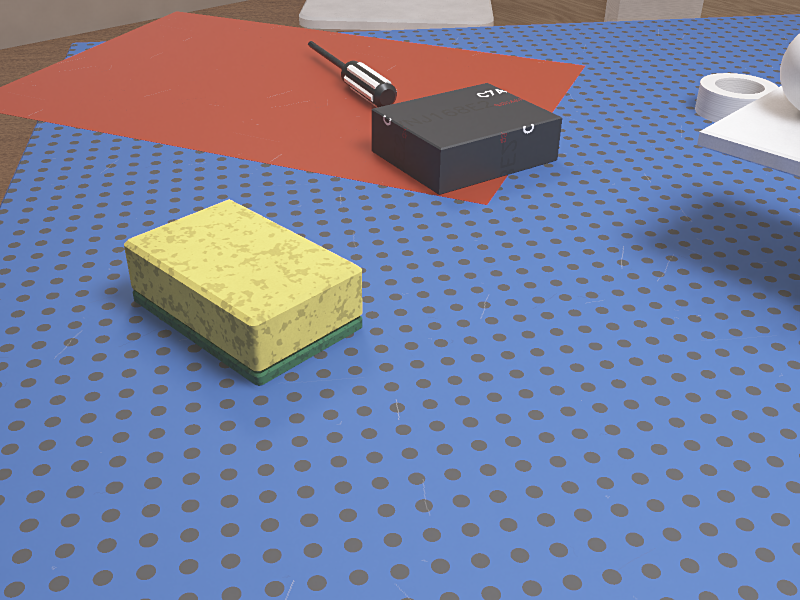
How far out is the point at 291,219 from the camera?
458 mm

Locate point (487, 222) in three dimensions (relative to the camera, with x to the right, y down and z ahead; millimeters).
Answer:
(46, -41, 457)

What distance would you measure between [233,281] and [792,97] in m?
0.259

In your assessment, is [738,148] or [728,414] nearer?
[728,414]

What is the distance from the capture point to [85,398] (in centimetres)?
33.4

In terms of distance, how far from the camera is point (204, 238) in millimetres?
376

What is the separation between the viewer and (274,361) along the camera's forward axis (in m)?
0.340

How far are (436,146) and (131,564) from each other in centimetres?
27.9

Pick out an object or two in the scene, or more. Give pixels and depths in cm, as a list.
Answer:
- sponge (245, 289): 34.2 cm

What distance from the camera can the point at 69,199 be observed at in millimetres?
474

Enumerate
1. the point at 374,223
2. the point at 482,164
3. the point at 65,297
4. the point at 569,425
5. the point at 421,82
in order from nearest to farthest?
1. the point at 569,425
2. the point at 65,297
3. the point at 374,223
4. the point at 482,164
5. the point at 421,82

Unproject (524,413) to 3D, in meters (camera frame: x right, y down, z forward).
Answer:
(0.047, 0.043, 0.330)

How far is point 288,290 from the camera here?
0.342m

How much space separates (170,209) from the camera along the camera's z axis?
0.465m

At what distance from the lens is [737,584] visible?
0.265 m

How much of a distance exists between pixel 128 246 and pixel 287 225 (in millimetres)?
100

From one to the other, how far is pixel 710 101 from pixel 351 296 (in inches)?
13.28
